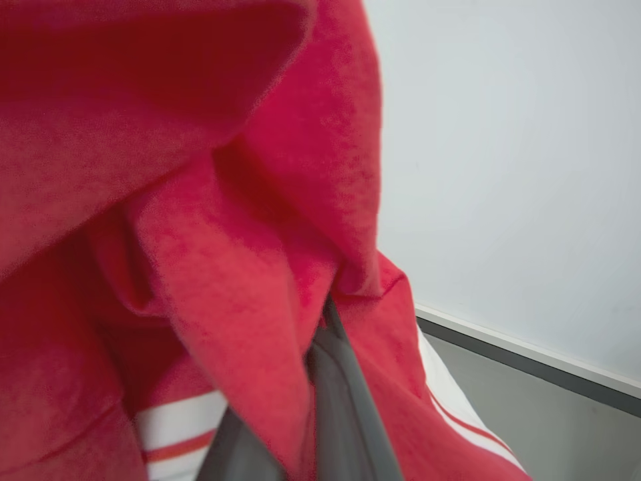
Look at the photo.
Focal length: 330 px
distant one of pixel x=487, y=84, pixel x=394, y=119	pixel x=394, y=119
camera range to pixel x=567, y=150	17.1 in
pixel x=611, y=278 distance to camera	18.7 in
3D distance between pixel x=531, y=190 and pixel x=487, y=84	6.5 in
